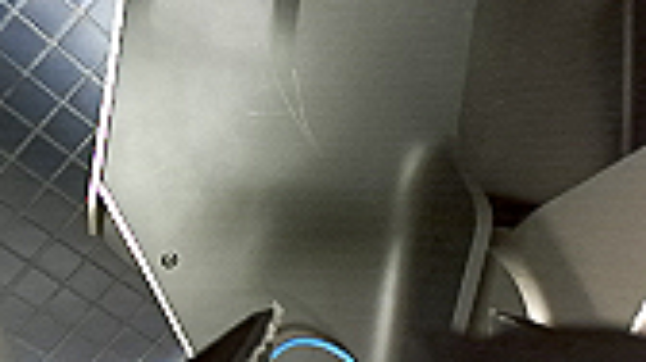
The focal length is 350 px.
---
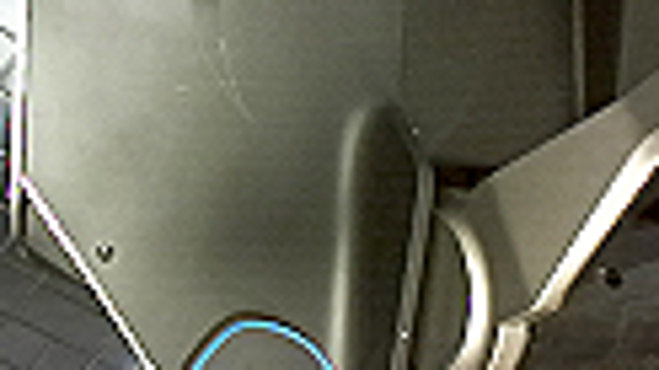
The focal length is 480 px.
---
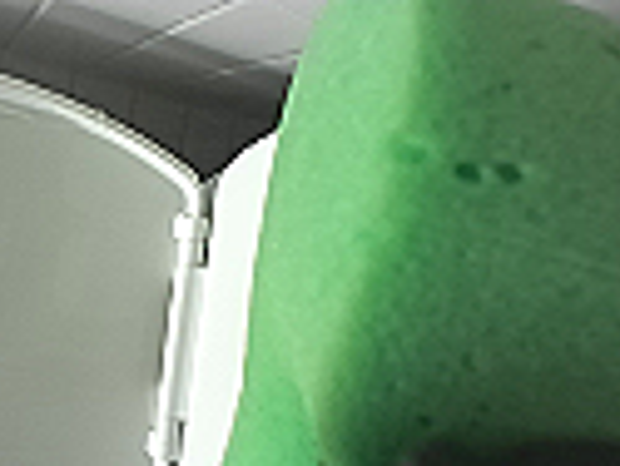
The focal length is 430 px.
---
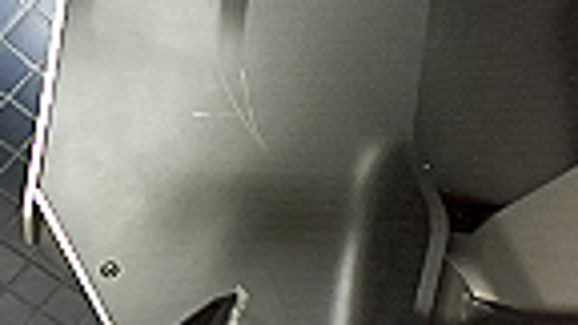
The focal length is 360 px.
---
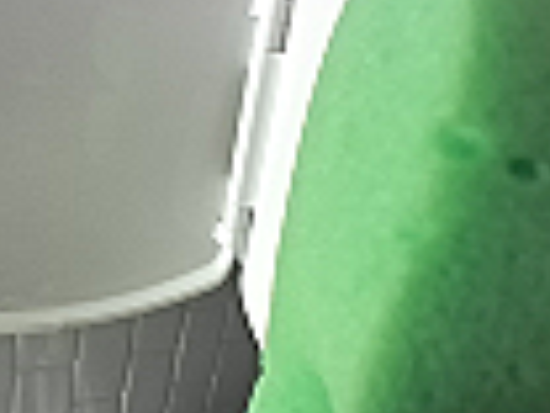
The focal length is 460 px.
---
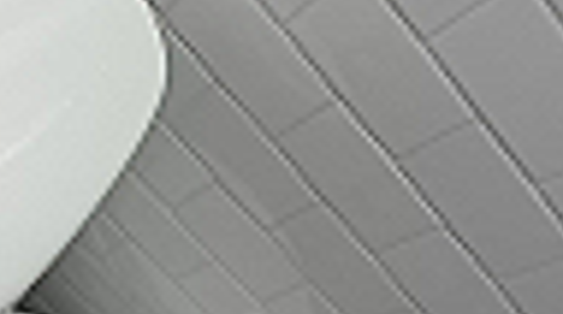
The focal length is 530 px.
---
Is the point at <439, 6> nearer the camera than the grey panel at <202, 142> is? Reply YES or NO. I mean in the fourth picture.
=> NO
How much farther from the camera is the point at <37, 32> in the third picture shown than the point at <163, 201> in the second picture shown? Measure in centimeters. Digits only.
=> 17
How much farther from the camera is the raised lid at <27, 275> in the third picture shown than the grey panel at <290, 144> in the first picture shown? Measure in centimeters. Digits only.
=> 13
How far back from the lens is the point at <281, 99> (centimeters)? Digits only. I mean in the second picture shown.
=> 30
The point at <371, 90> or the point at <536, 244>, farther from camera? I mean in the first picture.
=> point at <371, 90>
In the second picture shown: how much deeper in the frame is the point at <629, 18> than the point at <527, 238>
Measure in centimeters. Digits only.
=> 16
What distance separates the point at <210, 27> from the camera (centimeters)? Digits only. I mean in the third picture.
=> 33
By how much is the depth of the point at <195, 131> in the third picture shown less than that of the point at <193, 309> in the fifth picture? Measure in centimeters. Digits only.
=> 17
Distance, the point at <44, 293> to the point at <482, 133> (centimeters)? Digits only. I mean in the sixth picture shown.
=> 61
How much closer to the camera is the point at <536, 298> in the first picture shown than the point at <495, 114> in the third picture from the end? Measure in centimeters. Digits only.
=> 12
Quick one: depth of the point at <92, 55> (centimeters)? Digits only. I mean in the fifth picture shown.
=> 38
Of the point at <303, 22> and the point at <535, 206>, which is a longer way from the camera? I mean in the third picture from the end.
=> point at <303, 22>
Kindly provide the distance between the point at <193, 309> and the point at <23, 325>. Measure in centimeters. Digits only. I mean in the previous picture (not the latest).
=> 45
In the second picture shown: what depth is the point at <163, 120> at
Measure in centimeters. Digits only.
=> 27
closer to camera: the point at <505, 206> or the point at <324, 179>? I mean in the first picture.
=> point at <324, 179>
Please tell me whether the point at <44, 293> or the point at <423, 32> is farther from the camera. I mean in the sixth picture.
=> point at <44, 293>
